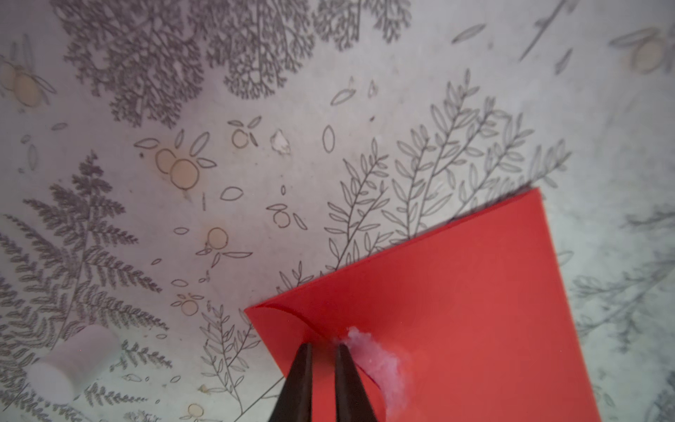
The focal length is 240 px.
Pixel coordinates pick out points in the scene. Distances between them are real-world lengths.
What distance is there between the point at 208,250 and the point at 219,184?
0.079 ft

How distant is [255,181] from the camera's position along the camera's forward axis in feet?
0.255

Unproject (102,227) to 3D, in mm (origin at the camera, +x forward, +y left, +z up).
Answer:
(89, 86, -3)

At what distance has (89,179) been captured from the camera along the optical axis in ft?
0.275

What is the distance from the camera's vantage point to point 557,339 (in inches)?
3.20

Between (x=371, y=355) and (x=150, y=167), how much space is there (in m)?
0.101

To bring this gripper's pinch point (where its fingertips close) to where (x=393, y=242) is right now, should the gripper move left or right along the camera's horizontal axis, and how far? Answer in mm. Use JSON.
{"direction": "right", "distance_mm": 21}

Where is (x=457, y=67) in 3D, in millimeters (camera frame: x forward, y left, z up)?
(63, -34, 38)

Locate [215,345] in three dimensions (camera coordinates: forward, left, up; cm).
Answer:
(9.8, 4.7, -4.9)

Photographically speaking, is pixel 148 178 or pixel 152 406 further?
pixel 152 406

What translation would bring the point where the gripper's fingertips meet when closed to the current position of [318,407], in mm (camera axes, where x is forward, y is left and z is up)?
(4, 4, -24)

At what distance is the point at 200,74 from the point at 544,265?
0.120 m

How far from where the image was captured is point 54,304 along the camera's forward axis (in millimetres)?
102

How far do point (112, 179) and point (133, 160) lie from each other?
1.2cm

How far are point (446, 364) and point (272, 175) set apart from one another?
9.0 cm

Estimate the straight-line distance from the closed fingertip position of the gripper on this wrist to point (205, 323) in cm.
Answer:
5.1

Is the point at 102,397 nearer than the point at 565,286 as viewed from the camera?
No

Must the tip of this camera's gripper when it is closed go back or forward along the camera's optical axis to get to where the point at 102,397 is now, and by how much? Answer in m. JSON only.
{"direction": "forward", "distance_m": 0.021}

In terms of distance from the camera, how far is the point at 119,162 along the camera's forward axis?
3.18 inches

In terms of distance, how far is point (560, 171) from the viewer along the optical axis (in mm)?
67

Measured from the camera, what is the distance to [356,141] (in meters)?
0.071

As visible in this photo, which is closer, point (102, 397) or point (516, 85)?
point (516, 85)

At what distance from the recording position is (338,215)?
0.077 m

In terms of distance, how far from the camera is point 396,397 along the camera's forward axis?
0.093 m

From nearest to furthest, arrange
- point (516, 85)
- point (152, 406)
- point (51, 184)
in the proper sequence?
point (516, 85)
point (51, 184)
point (152, 406)

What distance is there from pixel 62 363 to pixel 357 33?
146mm

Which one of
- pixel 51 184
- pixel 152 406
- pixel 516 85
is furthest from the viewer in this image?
pixel 152 406
